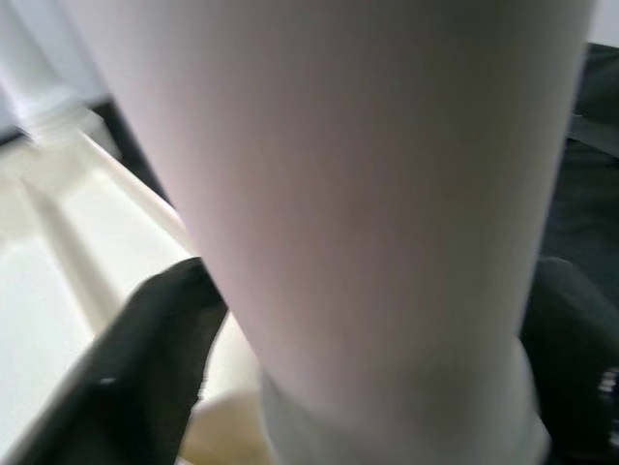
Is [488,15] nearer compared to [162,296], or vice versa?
[488,15]

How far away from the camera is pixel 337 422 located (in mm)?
61

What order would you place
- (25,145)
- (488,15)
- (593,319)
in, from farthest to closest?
1. (25,145)
2. (593,319)
3. (488,15)

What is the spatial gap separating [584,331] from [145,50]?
7.3 cm

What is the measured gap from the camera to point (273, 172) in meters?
0.04

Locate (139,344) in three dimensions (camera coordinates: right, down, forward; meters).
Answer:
(-0.027, 0.018, 0.061)

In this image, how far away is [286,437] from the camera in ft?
0.22

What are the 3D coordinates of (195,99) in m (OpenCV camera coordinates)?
(-0.013, -0.014, 0.044)

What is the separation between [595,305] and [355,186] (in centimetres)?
4.8

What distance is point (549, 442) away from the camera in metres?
0.06

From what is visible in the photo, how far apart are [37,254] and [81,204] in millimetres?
51

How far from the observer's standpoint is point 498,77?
40mm

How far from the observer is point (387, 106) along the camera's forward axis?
40 millimetres

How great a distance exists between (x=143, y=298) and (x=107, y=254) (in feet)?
0.65

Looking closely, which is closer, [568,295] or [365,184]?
[365,184]

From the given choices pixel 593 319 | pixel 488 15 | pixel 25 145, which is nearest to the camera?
pixel 488 15

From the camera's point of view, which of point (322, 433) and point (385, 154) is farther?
point (322, 433)

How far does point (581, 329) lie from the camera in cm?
6.1

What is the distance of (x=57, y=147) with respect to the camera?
27.5 cm

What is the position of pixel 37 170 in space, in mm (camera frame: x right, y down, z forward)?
(-189, -40, 271)

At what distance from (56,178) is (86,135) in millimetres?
42

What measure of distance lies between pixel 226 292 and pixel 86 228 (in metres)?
0.25

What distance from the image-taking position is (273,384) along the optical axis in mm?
66
